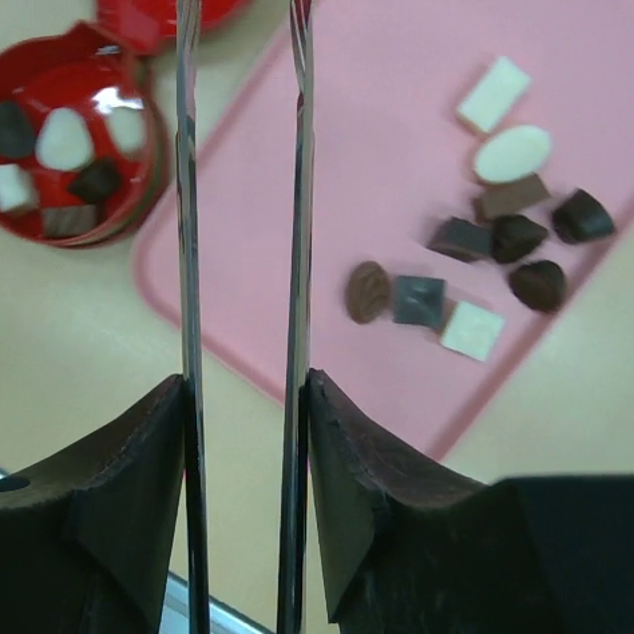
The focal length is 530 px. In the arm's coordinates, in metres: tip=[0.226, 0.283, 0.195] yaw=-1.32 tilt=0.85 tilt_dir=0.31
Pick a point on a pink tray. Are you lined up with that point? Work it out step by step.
Pink tray: pixel (606, 55)
Where the gripper would land if lowered straight down: (279, 343)
Gap right in the image ~ 0.181 m
Gap up in the image ~ 0.155 m
Image right, in the arm's axes = (cos(yaw), sin(yaw)) = (cos(-1.32), sin(-1.32)) = (0.248, -0.969)
Image up, in the arm's axes = (-sin(yaw), cos(yaw)) = (0.969, 0.248)
Move = gap right * image right + gap up * image up = 0.181 * (0.248, -0.969) + 0.155 * (0.969, 0.248) = (0.195, -0.137) m
Goal = tip + move = (0.226, 0.283) + (0.195, -0.137) = (0.421, 0.146) m
Length of the move = sqrt(0.195**2 + (-0.137)**2) = 0.238 m
Lined up (within 0.02 m)? 0.238 >= 0.02, so no
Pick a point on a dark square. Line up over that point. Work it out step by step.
Dark square: pixel (419, 296)
Where the gripper would land if lowered straight down: (279, 343)
Gap right in the image ~ 0.077 m
Gap up in the image ~ 0.026 m
Image right, in the arm's axes = (cos(yaw), sin(yaw)) = (cos(-1.32), sin(-1.32)) = (0.248, -0.969)
Image up, in the arm's axes = (-sin(yaw), cos(yaw)) = (0.969, 0.248)
Move = gap right * image right + gap up * image up = 0.077 * (0.248, -0.969) + 0.026 * (0.969, 0.248) = (0.044, -0.068) m
Goal = tip + move = (0.226, 0.283) + (0.044, -0.068) = (0.270, 0.215) m
Length of the move = sqrt(0.044**2 + (-0.068)**2) = 0.081 m
Already lined up (within 0.02 m)? 0.081 >= 0.02, so no
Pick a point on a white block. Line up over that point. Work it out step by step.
White block: pixel (491, 99)
Where the gripper would land if lowered straight down: (279, 343)
Gap right in the image ~ 0.118 m
Gap up in the image ~ 0.131 m
Image right, in the arm's axes = (cos(yaw), sin(yaw)) = (cos(-1.32), sin(-1.32)) = (0.248, -0.969)
Image up, in the arm's axes = (-sin(yaw), cos(yaw)) = (0.969, 0.248)
Move = gap right * image right + gap up * image up = 0.118 * (0.248, -0.969) + 0.131 * (0.969, 0.248) = (0.156, -0.082) m
Goal = tip + move = (0.226, 0.283) + (0.156, -0.082) = (0.382, 0.201) m
Length of the move = sqrt(0.156**2 + (-0.082)**2) = 0.176 m
Already lined up (within 0.02 m)? 0.176 >= 0.02, so no
